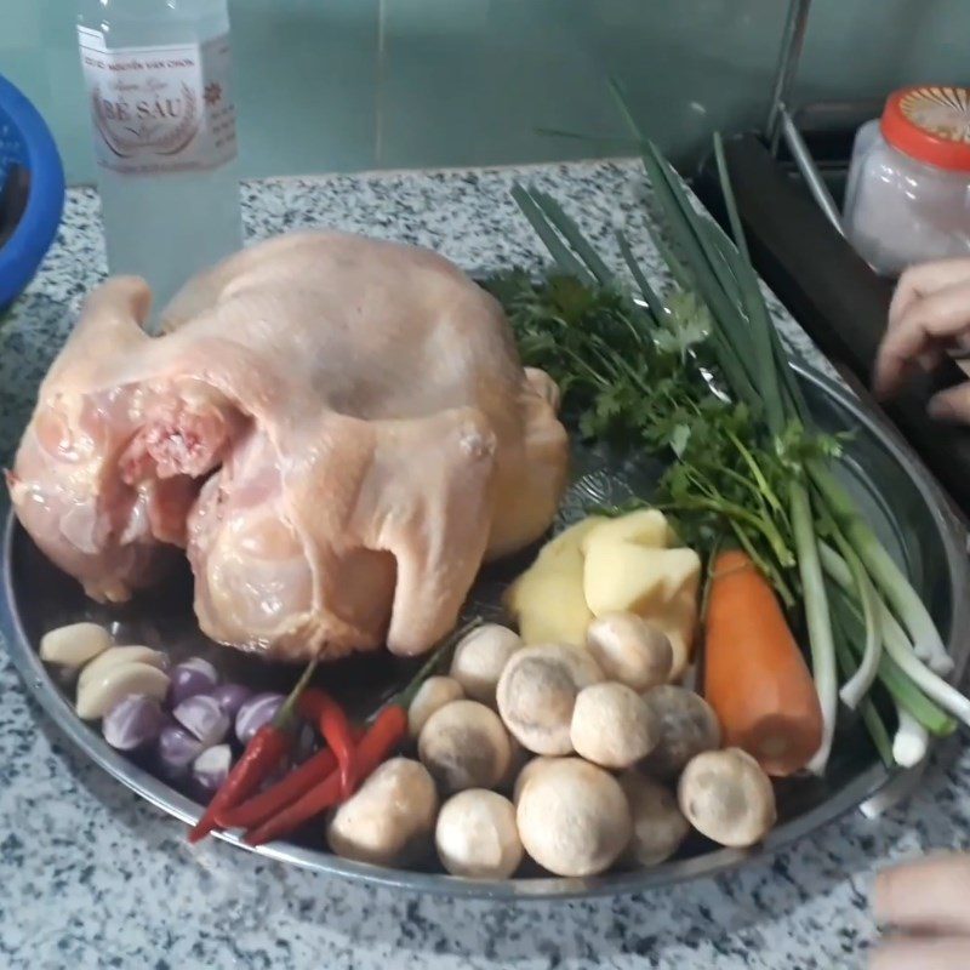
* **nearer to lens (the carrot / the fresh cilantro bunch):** The carrot
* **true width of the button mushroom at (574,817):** 1.5in
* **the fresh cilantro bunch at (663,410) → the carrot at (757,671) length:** 6.1in
